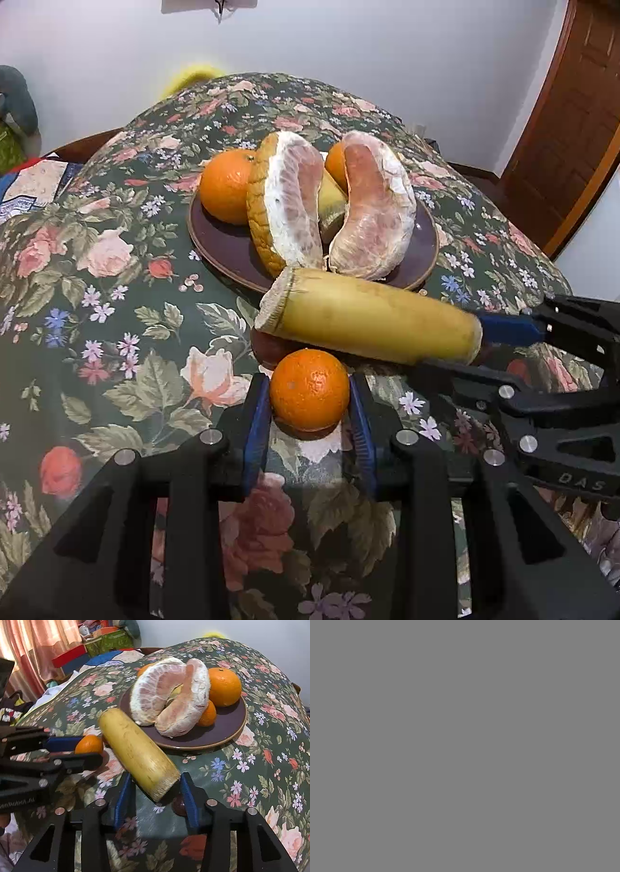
> Is pixel x=235, y=642 further back in the scene than pixel x=126, y=667? Write 1 for yes and 0 for no.
1
> The thick yellow cut stalk at x=136, y=750 — depth? (Unit: mm)
114
> how much farther is pixel x=150, y=687 compared to pixel x=172, y=802
(Unit: mm)
50
> How far is pixel x=145, y=655 from the thick yellow cut stalk at x=136, y=750? (Unit: mm)
993
> In three-dimensional space, how far apart are pixel x=98, y=647 and pixel x=126, y=703? (Unit: mm)
1543
> If I'm looking through this camera, how far away is pixel x=145, y=655? (Unit: mm)
854
